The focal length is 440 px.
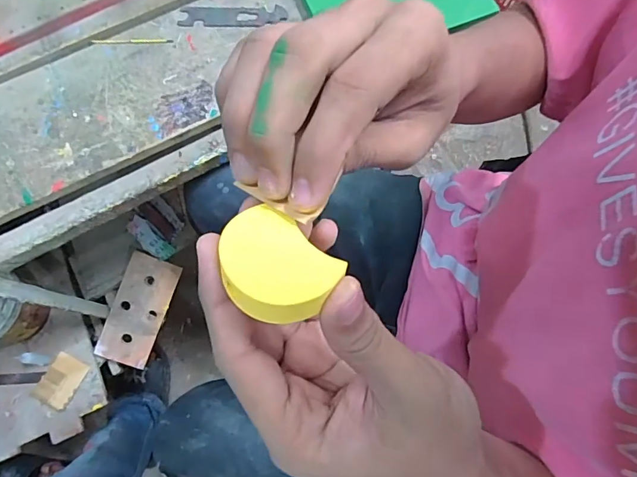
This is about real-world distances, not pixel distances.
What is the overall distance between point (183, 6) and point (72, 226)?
0.314 meters

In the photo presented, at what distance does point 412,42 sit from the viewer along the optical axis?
0.478 feet

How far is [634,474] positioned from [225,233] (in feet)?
0.677

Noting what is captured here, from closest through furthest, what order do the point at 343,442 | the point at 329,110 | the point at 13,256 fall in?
the point at 329,110
the point at 343,442
the point at 13,256

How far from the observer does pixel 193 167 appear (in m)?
0.510

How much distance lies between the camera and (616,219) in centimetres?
22.8

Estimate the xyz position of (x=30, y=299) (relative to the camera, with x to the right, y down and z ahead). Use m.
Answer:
(-0.375, 0.078, 0.548)

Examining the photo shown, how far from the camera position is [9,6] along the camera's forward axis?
1.715 feet

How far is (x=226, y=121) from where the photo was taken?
0.145 metres

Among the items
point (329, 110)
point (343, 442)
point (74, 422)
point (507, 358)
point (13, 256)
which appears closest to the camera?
point (329, 110)

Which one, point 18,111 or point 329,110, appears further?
point 18,111

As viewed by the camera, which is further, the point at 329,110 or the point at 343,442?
the point at 343,442

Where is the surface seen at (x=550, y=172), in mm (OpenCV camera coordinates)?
(150, -44, 291)

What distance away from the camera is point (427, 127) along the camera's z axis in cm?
18.3

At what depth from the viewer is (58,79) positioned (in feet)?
1.695

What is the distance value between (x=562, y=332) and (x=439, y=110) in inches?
6.15

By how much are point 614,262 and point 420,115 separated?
0.128 m

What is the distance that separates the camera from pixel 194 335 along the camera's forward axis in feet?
3.519

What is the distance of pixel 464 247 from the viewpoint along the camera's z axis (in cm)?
44.2

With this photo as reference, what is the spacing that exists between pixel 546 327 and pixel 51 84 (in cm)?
58.3

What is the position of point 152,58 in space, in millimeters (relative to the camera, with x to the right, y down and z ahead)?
(-209, -227, 524)

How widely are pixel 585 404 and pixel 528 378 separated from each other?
0.143 ft

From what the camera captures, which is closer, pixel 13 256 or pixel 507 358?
pixel 507 358
